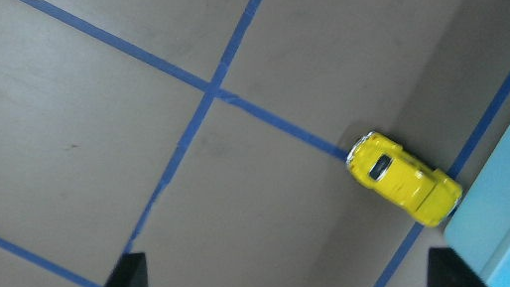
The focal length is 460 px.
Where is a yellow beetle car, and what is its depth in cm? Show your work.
Position in the image: (423, 190)
Opposite edges: (354, 145), (451, 210)
Span in the image = √((451 - 354)² + (210 - 145)²) = 117 px
True span ≈ 10.6 cm
Distance from the camera = focal length × true span / span in the image = 460 × 10.6 / 117 = 41.7 cm
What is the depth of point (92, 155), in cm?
44.4
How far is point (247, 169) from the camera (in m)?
0.443
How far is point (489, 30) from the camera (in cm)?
41.0
